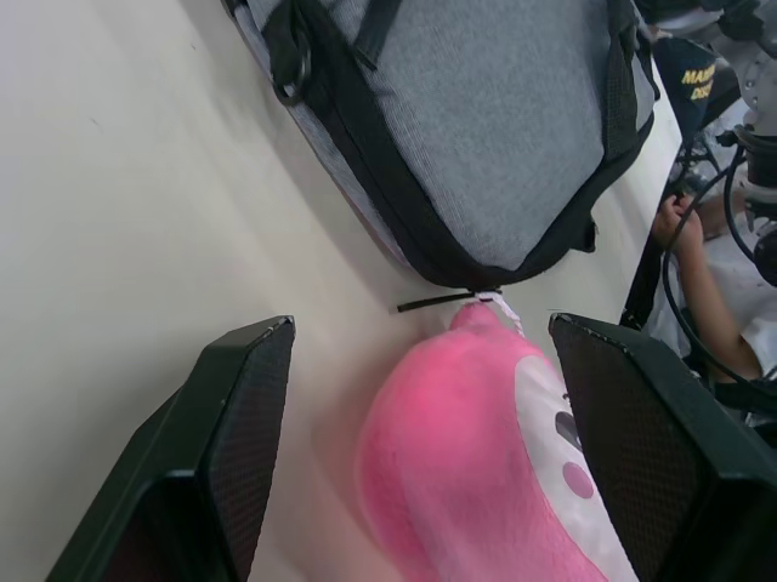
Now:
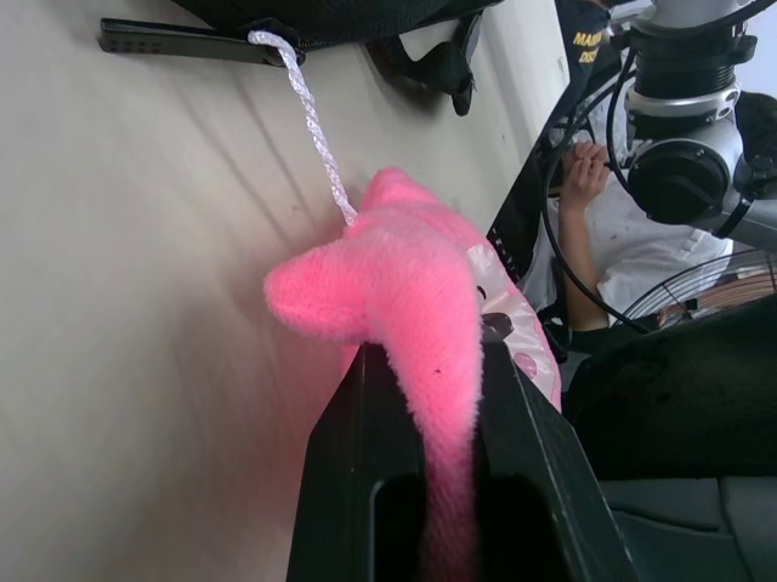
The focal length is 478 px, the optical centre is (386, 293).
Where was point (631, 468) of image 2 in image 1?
out of view
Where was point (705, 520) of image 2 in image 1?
out of view
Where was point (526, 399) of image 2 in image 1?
on the gripper
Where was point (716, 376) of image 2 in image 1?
out of view
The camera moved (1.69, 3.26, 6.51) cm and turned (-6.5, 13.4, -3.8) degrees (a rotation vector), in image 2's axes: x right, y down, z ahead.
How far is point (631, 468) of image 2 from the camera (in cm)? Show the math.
In image 1: out of view, so can't triangulate
Estimated depth ≈ 22.6 cm
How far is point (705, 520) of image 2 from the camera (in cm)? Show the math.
In image 1: out of view, so can't triangulate
Estimated depth ≈ 19.3 cm
